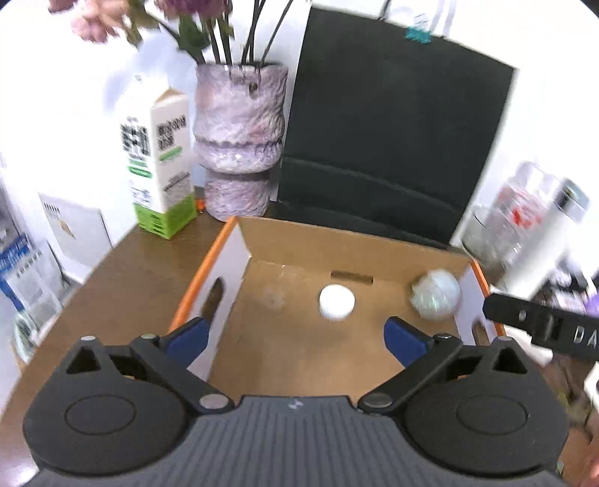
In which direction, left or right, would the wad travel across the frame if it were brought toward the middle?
left

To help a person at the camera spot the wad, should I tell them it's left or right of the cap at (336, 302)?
right

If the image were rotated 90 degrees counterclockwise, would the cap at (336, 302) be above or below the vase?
above

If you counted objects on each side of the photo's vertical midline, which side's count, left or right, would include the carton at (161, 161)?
left

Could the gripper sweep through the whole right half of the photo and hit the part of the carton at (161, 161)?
no

